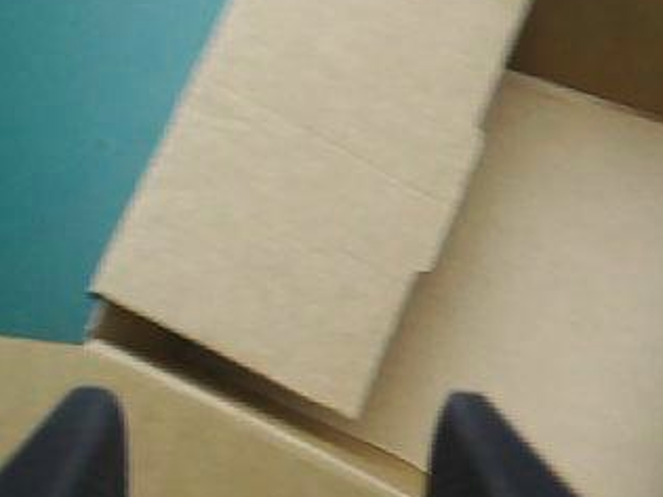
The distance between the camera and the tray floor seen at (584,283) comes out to 0.45 m.
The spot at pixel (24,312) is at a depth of 0.47 m.
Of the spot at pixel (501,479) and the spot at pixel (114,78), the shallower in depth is the spot at pixel (501,479).
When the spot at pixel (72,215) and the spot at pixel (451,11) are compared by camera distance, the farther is the spot at pixel (72,215).
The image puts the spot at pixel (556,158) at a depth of 0.47 m.
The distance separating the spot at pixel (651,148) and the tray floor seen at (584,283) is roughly 0.07 m.
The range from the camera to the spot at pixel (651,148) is 0.46 m.
